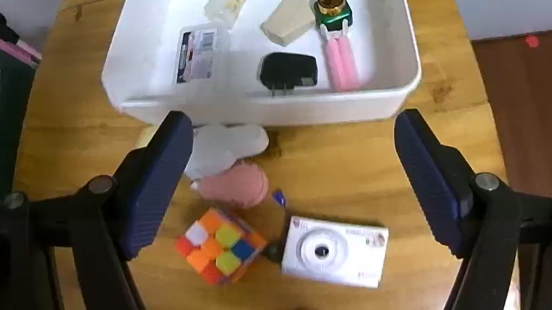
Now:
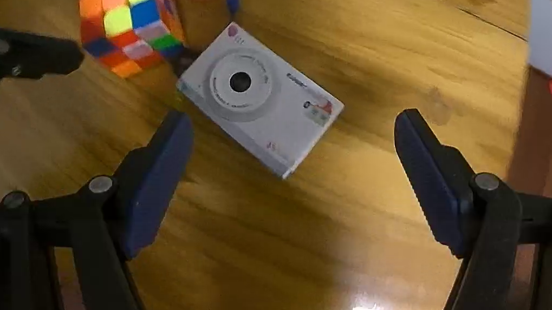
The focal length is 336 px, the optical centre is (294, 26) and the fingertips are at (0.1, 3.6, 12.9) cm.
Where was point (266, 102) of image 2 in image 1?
[343, 254]
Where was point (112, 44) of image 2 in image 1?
[231, 274]
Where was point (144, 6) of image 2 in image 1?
[239, 245]
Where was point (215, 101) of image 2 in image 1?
[313, 269]
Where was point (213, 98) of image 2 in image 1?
[310, 268]
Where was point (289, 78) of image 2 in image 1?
[348, 233]
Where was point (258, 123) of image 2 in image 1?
[344, 267]
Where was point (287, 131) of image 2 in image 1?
[364, 262]
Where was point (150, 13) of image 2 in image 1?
[246, 247]
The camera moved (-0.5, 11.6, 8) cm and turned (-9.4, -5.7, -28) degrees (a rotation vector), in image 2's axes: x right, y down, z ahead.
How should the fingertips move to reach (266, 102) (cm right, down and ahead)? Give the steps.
Match in image 1: (343, 254)
Lens distortion: too large to triangulate
Depth by eye: about 18.8 cm
Right of the camera = (x - centre x) * depth / focal length = (266 - 294) * 18.8 / 336 = -1.6 cm
Down from the camera = (y - centre y) * depth / focal length = (102 - 26) * 18.8 / 336 = 4.3 cm
Offset = (right, down, depth) - fingertips = (-1.6, 4.3, 18.8) - (0.1, 3.6, 12.9) = (-1.7, 0.7, 5.9) cm
Between the fingers? no
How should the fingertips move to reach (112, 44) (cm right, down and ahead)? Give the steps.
Match in image 1: (231, 274)
Lens distortion: too large to triangulate
Depth by eye: about 17.8 cm
Right of the camera: about -10.8 cm
Down from the camera: about 1.1 cm
Offset = (right, down, depth) - fingertips = (-10.8, 1.1, 17.8) - (0.1, 3.6, 12.9) = (-10.9, -2.5, 4.9) cm
Between the fingers? no
